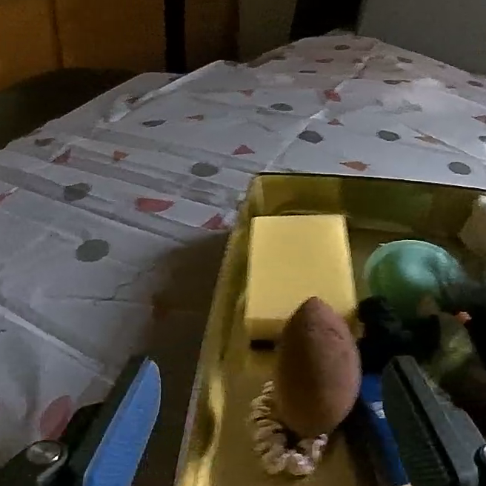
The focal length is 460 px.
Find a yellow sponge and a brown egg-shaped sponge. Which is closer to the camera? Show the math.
Yellow sponge: at (298, 269), depth ≈ 29.9 cm
Brown egg-shaped sponge: at (321, 364), depth ≈ 21.3 cm
Depths: 21.3 < 29.9
Closer to the camera: brown egg-shaped sponge
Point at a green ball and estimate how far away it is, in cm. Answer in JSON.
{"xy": [409, 269], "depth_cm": 29.2}
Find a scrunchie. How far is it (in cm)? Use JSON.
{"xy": [280, 449], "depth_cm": 21.4}
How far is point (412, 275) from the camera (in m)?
0.29
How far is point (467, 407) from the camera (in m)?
0.25
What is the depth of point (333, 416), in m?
0.21
